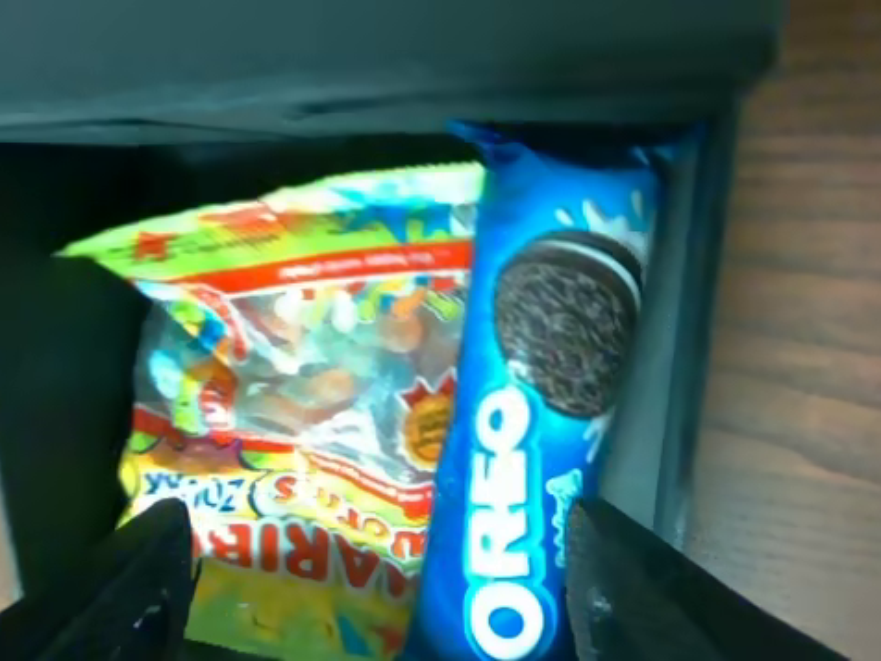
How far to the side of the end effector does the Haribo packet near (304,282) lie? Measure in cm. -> left: 2.1 cm
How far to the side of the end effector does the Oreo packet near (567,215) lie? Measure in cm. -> right: 4.2 cm
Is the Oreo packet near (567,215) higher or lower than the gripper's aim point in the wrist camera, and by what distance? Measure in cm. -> up: 3.9 cm
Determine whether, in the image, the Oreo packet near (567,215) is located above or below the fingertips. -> above
